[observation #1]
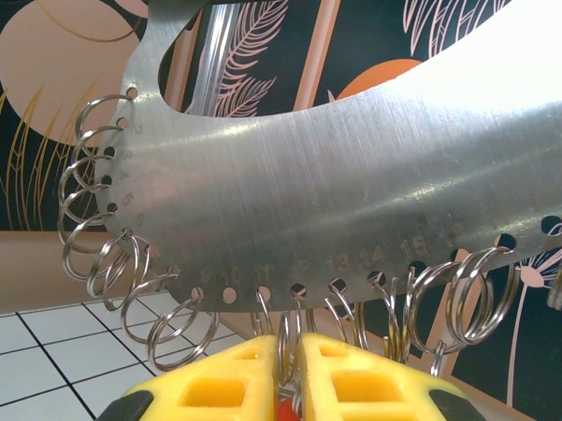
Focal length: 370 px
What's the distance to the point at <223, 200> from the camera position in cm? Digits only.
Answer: 10.1
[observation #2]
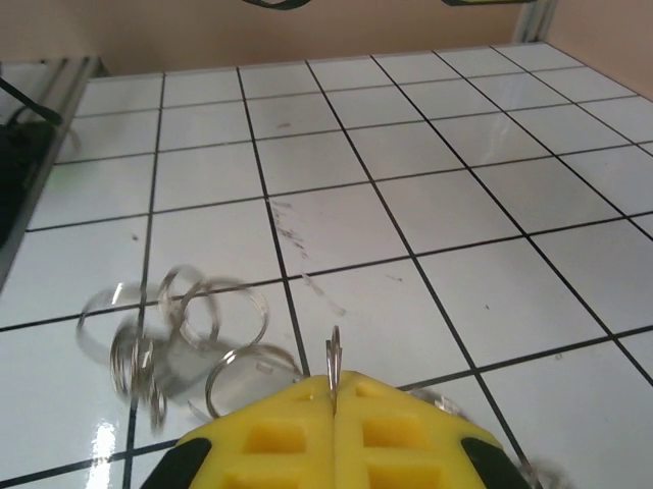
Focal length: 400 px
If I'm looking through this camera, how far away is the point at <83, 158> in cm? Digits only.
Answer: 40.4
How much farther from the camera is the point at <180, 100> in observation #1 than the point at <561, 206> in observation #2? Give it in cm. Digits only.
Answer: 44.4
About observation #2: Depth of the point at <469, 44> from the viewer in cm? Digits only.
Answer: 70.5
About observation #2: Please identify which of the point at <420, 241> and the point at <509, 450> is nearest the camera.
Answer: point at <509, 450>
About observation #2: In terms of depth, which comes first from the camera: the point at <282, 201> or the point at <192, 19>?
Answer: point at <282, 201>
